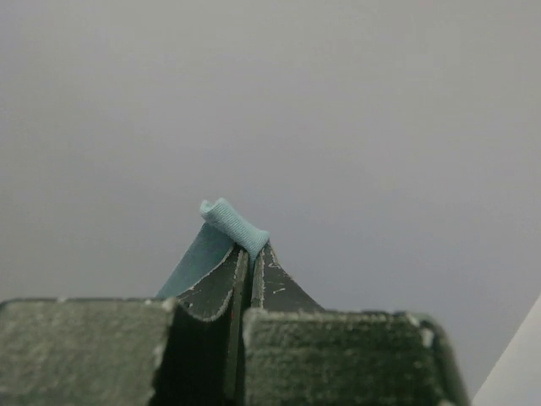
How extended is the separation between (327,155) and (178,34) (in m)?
0.24

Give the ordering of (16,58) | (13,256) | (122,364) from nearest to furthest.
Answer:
1. (122,364)
2. (16,58)
3. (13,256)

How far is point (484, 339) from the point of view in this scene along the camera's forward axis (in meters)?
0.74

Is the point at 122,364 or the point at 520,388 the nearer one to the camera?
the point at 122,364

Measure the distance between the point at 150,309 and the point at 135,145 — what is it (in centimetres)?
39.6

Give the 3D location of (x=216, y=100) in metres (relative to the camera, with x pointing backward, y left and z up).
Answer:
(-0.396, 0.063, 0.126)

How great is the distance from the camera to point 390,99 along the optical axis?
45.9 centimetres

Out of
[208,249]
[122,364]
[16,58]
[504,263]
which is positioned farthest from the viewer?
[504,263]

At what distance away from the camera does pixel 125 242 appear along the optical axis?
1.413 ft

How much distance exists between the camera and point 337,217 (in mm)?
505

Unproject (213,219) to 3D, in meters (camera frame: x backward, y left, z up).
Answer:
(-0.124, 0.021, -0.005)

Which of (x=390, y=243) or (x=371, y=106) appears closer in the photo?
(x=371, y=106)

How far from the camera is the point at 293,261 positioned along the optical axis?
20.16 inches

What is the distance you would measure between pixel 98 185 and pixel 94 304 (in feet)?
1.36

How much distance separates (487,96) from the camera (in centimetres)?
50.3

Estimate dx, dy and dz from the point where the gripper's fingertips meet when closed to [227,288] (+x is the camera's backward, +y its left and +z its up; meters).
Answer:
(0.061, 0.005, -0.004)

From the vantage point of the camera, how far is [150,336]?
0.03m

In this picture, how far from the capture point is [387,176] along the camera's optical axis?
0.50 m

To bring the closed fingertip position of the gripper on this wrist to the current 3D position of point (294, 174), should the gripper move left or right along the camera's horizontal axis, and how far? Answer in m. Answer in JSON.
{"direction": "right", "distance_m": 0.041}

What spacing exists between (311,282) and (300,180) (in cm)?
17.7

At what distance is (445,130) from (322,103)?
0.695 feet

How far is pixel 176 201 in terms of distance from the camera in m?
0.43

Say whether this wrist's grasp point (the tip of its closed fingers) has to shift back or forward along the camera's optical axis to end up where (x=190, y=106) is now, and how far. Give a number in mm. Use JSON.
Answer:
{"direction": "forward", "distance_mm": 241}

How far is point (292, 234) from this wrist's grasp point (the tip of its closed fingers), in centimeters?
34.8

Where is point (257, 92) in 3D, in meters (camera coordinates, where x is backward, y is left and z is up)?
(-0.406, 0.015, 0.138)

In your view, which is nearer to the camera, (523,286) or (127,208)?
(127,208)
